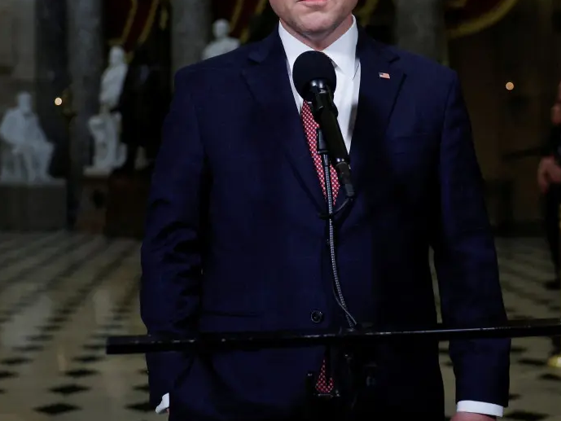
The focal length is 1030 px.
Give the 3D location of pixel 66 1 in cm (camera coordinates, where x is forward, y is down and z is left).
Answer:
(2257, -456, 465)

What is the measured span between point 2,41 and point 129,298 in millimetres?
13161

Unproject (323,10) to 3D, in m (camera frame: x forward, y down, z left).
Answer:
(1.90, -0.37, -0.08)

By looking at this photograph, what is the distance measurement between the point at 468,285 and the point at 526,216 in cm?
1738

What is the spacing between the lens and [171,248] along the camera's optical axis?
197 centimetres

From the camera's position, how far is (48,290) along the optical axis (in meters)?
11.4

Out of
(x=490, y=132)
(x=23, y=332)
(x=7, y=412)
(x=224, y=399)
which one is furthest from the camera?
(x=490, y=132)

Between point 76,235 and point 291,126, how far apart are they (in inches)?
689

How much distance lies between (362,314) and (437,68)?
53cm

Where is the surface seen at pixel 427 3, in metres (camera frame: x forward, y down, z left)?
(14.89, -3.04, -2.15)

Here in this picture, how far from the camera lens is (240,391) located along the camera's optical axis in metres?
1.90

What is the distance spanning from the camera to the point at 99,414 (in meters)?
6.00

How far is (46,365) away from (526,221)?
12887mm

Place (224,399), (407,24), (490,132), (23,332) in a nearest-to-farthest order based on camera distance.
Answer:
1. (224,399)
2. (23,332)
3. (407,24)
4. (490,132)

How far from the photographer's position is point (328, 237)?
180cm

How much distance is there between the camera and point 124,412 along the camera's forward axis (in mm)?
6029

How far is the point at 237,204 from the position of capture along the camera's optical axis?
6.49ft

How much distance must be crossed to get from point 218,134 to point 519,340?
6.28m

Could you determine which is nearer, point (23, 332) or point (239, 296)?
point (239, 296)

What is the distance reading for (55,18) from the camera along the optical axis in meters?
22.6

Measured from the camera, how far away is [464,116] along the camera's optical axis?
205 centimetres

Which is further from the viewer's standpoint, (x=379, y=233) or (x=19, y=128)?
(x=19, y=128)

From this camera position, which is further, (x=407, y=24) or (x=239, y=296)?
(x=407, y=24)
